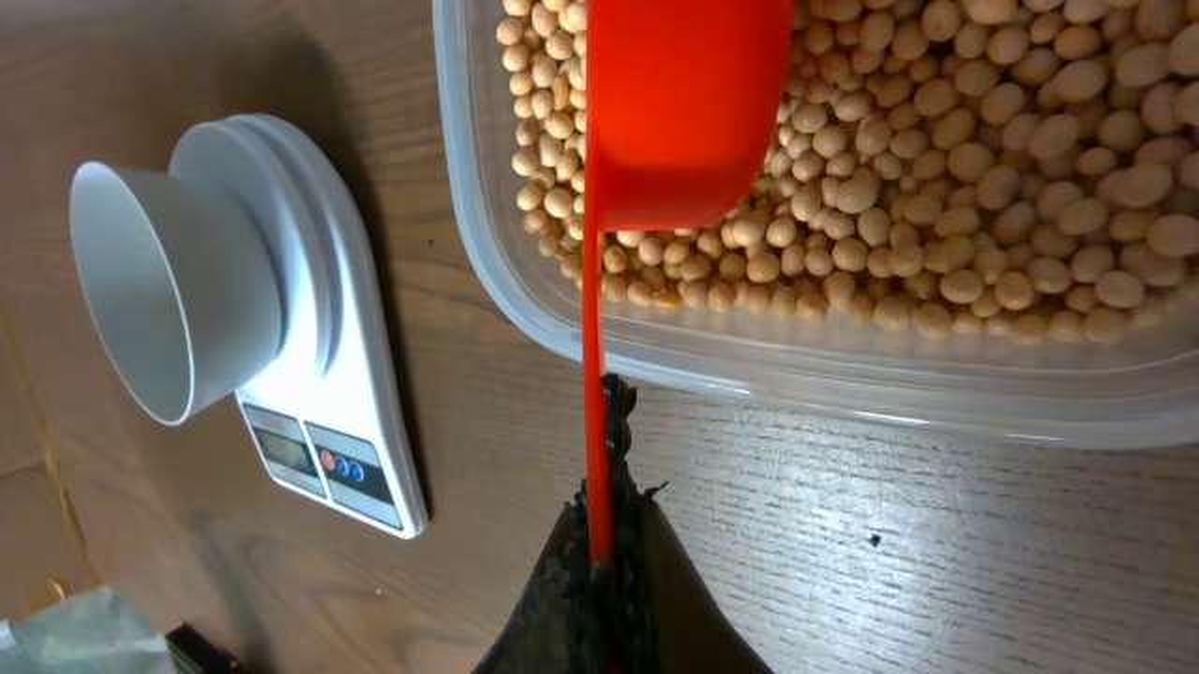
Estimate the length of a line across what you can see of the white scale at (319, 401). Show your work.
Physical size ≈ 22.1 cm
Edges: (241, 116), (363, 521)
Size in the image = √((363 − 241)² + (521 − 116)²) = 423 px
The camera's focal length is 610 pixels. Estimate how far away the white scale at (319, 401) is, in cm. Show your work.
Distance = focal length × physical size / size in the image = 610 × 22.1 / 423 = 31.9 cm
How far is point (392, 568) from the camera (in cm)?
36.7
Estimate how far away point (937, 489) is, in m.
0.17
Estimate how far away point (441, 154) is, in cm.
25.2
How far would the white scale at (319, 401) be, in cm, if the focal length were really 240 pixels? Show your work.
Distance = focal length × physical size / size in the image = 240 × 22.1 / 423 = 12.5 cm
